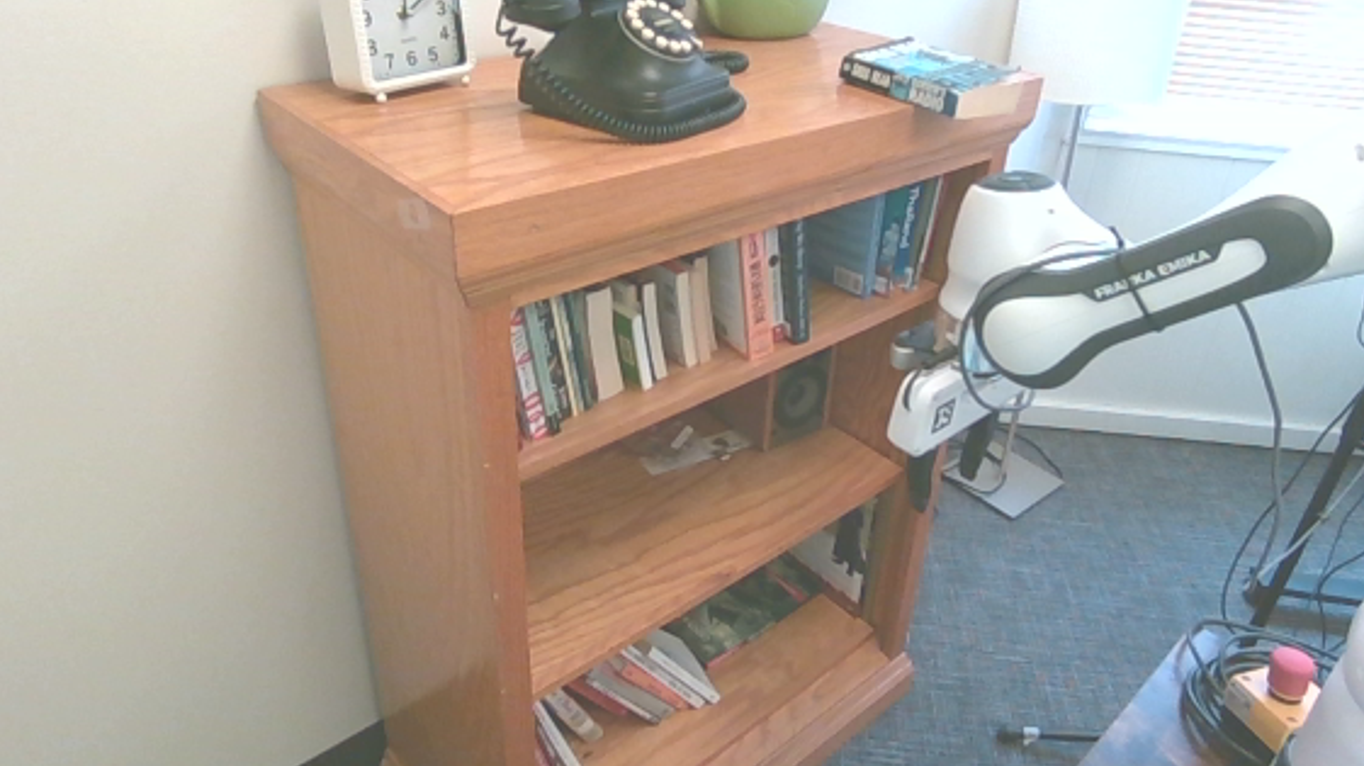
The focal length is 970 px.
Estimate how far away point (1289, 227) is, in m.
0.635
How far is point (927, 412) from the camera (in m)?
0.889
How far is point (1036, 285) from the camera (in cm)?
74.7
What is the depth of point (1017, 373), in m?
0.772
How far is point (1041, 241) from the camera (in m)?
0.837
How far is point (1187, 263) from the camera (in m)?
0.675
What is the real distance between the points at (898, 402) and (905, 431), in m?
0.028
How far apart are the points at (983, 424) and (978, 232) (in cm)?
25.1
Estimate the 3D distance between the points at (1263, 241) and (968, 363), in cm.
29.8
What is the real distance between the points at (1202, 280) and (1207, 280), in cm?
0.3
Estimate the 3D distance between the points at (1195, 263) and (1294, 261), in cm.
5.8
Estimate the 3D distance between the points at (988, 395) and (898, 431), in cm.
11.4
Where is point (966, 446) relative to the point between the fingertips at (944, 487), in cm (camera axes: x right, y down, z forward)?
2.7, -4.2, 1.2
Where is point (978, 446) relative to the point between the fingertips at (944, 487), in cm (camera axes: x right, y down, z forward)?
3.6, -4.4, 0.0
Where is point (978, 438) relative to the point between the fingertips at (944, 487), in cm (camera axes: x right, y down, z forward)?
3.5, -5.2, -0.3
